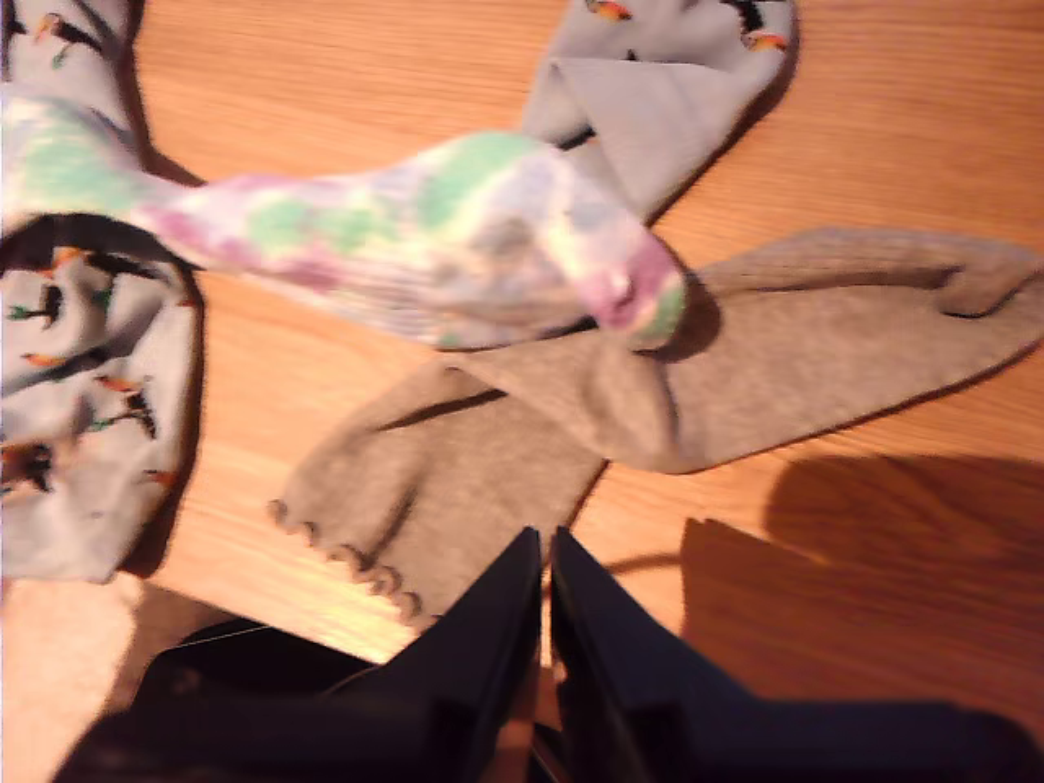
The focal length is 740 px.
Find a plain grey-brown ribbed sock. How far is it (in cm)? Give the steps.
Pixel: (821, 330)
Edge pixels: (314, 541), (991, 241)
Span in pixels = sqrt((991 - 314)**2 + (541 - 241)**2) = 740 px
True span ~ 21.0 cm
Depth = focal length * true span / span in pixels = 740 * 21.0 / 740 = 21.0 cm
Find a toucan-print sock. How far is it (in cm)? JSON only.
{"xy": [661, 77], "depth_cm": 24.5}
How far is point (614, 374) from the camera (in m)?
0.214
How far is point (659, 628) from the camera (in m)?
0.094
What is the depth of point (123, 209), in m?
0.195
